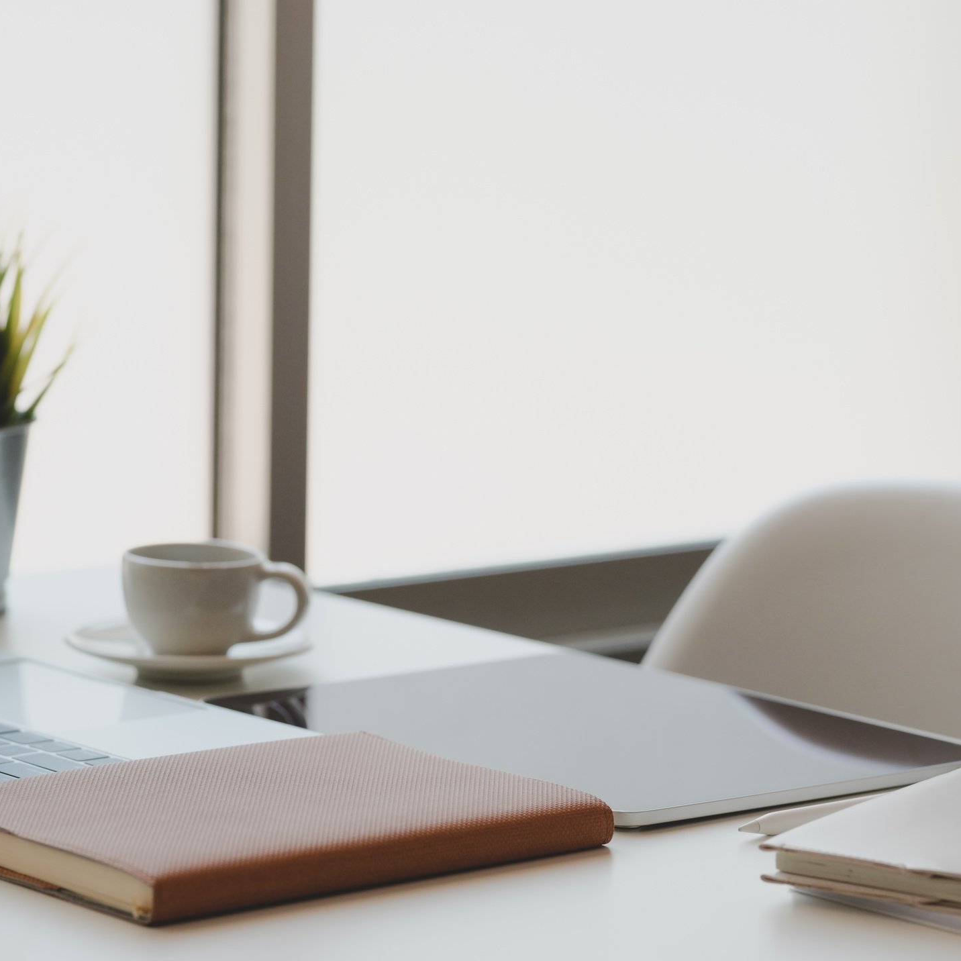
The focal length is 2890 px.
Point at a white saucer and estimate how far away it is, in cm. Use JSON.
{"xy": [181, 664], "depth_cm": 127.9}
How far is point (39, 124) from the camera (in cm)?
166.8
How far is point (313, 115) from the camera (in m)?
1.764
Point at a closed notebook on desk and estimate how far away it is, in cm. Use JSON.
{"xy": [255, 822], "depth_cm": 101.0}
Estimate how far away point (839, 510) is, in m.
1.488
